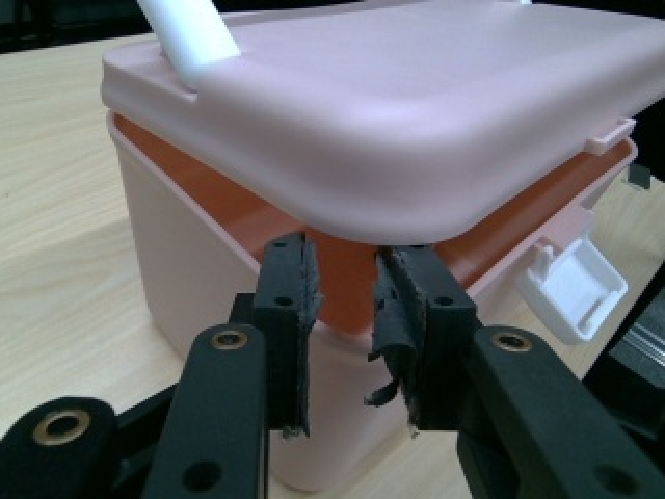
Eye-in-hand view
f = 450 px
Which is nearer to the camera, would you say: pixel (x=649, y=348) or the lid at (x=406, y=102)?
the lid at (x=406, y=102)
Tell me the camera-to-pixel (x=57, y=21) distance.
110.0 centimetres
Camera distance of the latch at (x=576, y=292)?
17.7 centimetres
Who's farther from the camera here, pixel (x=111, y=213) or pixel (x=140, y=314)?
pixel (x=111, y=213)
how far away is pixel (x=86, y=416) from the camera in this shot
5.7 centimetres
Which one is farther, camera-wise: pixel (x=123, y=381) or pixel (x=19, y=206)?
pixel (x=19, y=206)
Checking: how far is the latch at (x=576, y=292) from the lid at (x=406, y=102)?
12.2 centimetres
